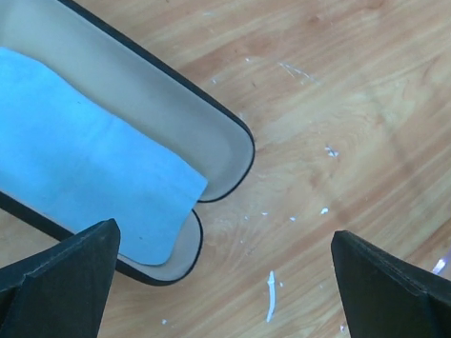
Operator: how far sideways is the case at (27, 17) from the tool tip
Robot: The left/right displacement of the case at (27, 17) relative to the tool tip is 10.4 cm left.
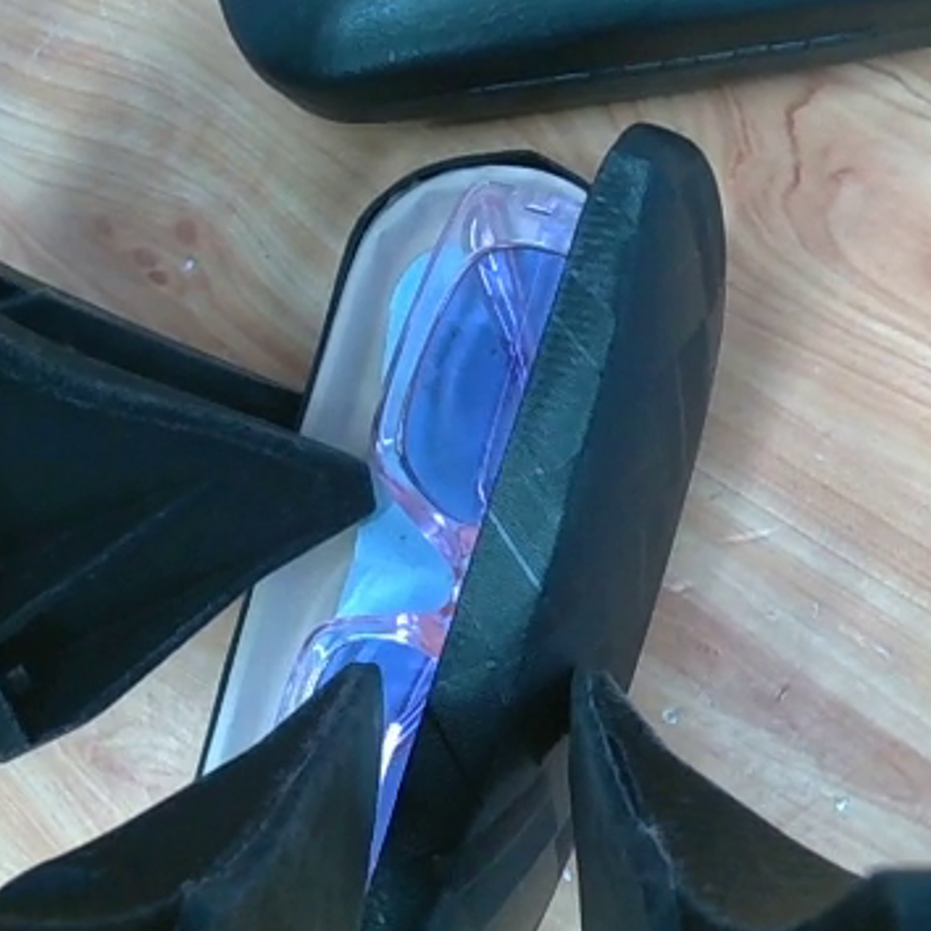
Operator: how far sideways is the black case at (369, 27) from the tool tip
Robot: The left/right displacement of the black case at (369, 27) relative to the tool tip is 2.0 cm left.
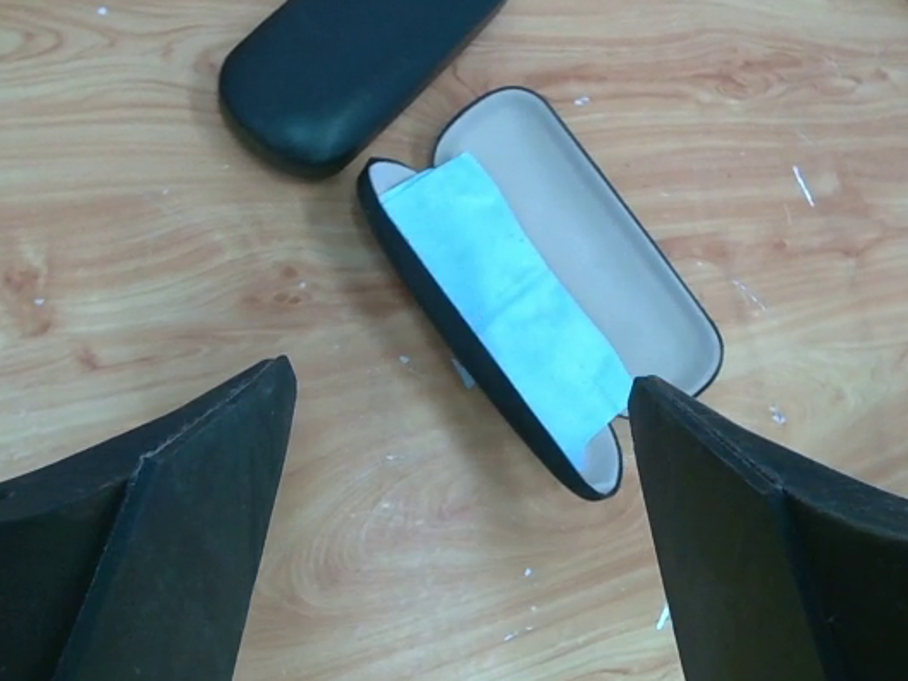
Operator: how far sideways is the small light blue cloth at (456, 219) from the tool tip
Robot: The left/right displacement of the small light blue cloth at (456, 219) relative to the tool tip is 0.4 cm left.
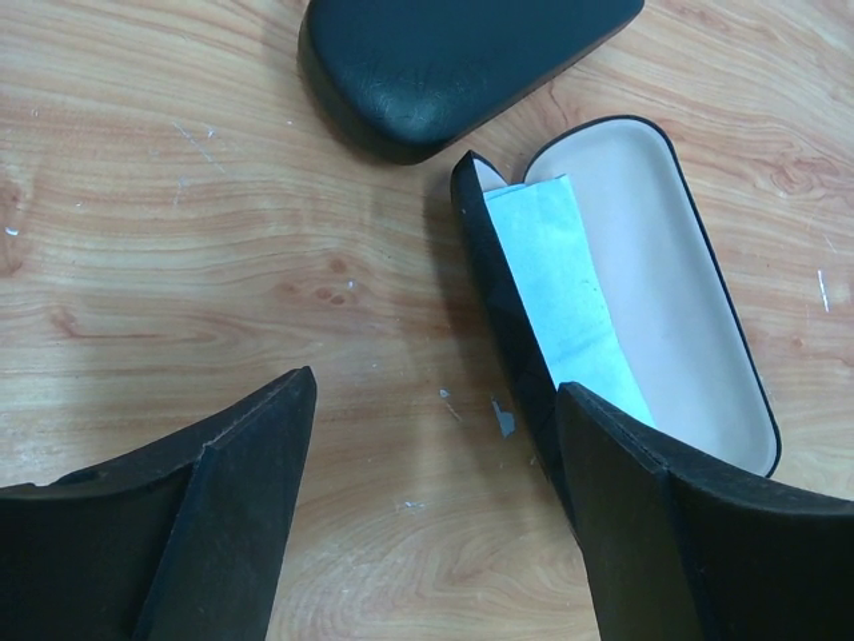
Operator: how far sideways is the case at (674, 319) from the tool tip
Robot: The left/right displacement of the case at (674, 319) relative to the tool tip is 9.6 cm right.
